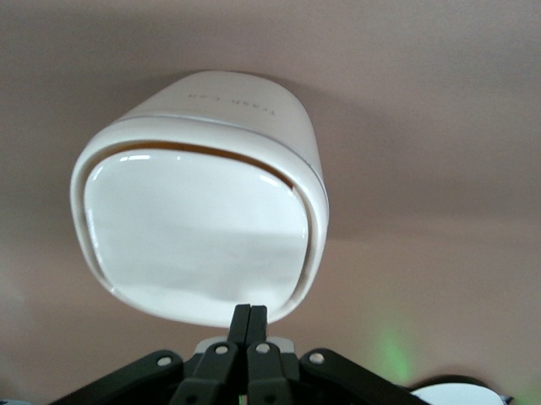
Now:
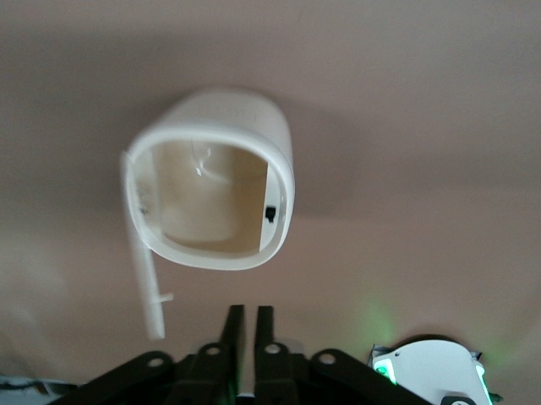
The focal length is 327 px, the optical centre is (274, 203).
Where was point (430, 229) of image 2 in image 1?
[473, 261]
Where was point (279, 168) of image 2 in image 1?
[309, 197]
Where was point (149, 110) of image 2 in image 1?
[126, 97]
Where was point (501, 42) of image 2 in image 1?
out of view
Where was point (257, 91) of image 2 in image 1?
[270, 79]
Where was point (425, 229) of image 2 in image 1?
[466, 261]
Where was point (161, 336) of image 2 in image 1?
hidden
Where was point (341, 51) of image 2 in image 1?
[389, 29]
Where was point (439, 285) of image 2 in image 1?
[473, 324]
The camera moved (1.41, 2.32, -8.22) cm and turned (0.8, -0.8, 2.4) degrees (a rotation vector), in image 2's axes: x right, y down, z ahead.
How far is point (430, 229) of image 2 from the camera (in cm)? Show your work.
Same point in image 1: (473, 261)
Lens distortion: small
Without the rotation = (473, 261) rotated by (-0.8, 0.8, -2.4) degrees = (482, 258)
Shift in x = 482 - 430 = 52 px
Pixels from centre = 482 - 274 = 208 px
Depth = (focal length × move right - pixels from centre × move ahead) / shift = (327 × 1.41 - 208 × (-8.22)) / 52 = (461.07 - (-1709.76)) / 52 = 2170.83 / 52 = 41.7 cm
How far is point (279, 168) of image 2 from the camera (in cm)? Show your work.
Same point in image 1: (309, 197)
Lens distortion: small
Without the rotation = (309, 197) rotated by (-0.8, 0.8, -2.4) degrees = (313, 200)
Shift in x = 313 - 279 = 34 px
Pixels from centre = 313 - 274 = 39 px
Depth = (focal length × move right - pixels from centre × move ahead) / shift = (327 × 1.41 - 39 × (-8.22)) / 34 = (461.07 - (-320.58)) / 34 = 781.65 / 34 = 23.0 cm
